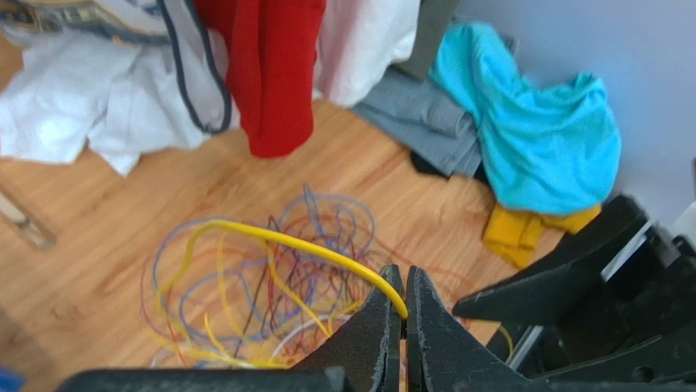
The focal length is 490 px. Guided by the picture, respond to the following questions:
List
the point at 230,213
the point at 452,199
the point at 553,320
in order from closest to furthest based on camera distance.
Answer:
the point at 553,320 → the point at 230,213 → the point at 452,199

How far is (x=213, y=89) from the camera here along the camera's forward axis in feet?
1.419

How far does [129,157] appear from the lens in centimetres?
59.1

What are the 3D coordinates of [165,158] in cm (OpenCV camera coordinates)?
(-21.4, -4.4, 61.6)

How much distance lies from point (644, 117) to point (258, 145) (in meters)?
0.512

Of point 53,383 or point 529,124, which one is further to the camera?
point 529,124

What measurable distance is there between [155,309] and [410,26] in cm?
38.9

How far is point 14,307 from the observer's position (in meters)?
0.521

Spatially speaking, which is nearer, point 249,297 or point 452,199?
point 249,297

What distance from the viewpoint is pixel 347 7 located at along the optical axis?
396 millimetres

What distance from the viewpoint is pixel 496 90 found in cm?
63.5

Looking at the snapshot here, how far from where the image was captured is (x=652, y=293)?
24.5cm

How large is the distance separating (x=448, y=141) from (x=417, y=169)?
0.058m

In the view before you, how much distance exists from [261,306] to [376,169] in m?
0.235

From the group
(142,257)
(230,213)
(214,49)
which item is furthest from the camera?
(230,213)

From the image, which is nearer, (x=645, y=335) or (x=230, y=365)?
(x=645, y=335)

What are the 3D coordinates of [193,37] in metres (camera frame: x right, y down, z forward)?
(-0.116, -0.121, 0.397)

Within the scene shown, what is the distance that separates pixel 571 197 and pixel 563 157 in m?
0.057

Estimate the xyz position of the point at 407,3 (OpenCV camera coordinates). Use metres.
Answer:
(0.049, -0.154, 0.396)

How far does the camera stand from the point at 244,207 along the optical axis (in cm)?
61.1

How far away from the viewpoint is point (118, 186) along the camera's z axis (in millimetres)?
592

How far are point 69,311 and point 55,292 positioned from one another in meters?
0.024

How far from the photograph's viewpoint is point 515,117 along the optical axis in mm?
639
